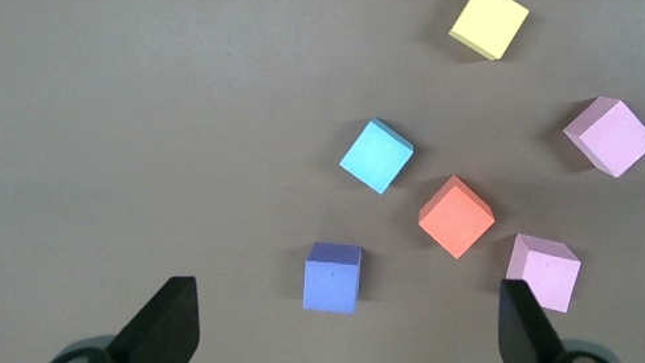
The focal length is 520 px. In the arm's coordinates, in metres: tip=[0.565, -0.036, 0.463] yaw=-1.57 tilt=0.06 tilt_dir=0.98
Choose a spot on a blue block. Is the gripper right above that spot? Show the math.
Blue block: pixel (380, 151)
Where the gripper would land: (391, 150)
Error right in the image ~ -0.012 m
Error up in the image ~ 0.000 m
Image right, in the arm's axes = (cos(yaw), sin(yaw)) = (cos(-1.57), sin(-1.57)) = (0.001, -1.000)
Image up, in the arm's axes = (-sin(yaw), cos(yaw)) = (1.000, 0.001)
Move = error right * image right + error up * image up = -0.012 * (0.001, -1.000) + 0.000 * (1.000, 0.001) = (0.000, 0.012) m
New position = tip + move = (0.565, -0.036) + (0.000, 0.012) = (0.565, -0.024) m
Distance to move = sqrt(0.000**2 + 0.012**2) = 0.012 m
Lined up (within 0.02 m)? 0.012 < 0.02, so yes
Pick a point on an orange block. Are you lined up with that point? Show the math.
Orange block: pixel (457, 217)
Where the gripper would land: (391, 150)
Error right in the image ~ 0.073 m
Error up in the image ~ -0.076 m
Image right, in the arm's axes = (cos(yaw), sin(yaw)) = (cos(-1.57), sin(-1.57)) = (0.001, -1.000)
Image up, in the arm's axes = (-sin(yaw), cos(yaw)) = (1.000, 0.001)
Move = error right * image right + error up * image up = 0.073 * (0.001, -1.000) + (-0.076) * (1.000, 0.001) = (-0.076, -0.073) m
New position = tip + move = (0.565, -0.036) + (-0.076, -0.073) = (0.489, -0.109) m
Distance to move = sqrt((-0.076)**2 + (-0.073)**2) = 0.105 m
Lined up (within 0.02 m)? 0.105 >= 0.02, so no
